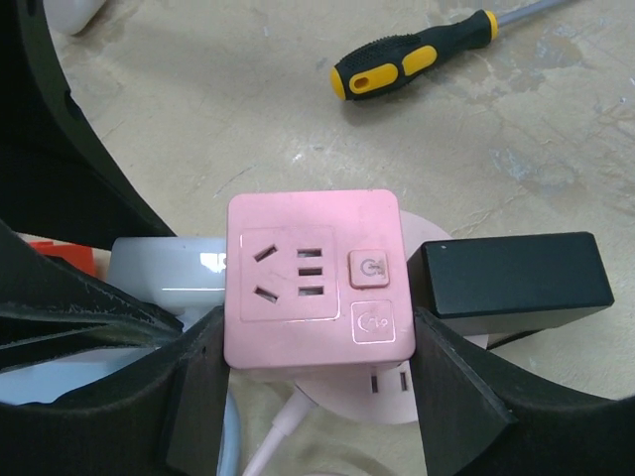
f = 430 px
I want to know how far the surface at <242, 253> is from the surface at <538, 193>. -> Best guess: 17.4 cm.
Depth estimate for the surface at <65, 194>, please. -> Around 14.1 cm.
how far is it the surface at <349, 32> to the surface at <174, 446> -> The distance is about 27.9 cm.
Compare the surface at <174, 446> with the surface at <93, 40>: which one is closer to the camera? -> The surface at <174, 446> is the nearer one.
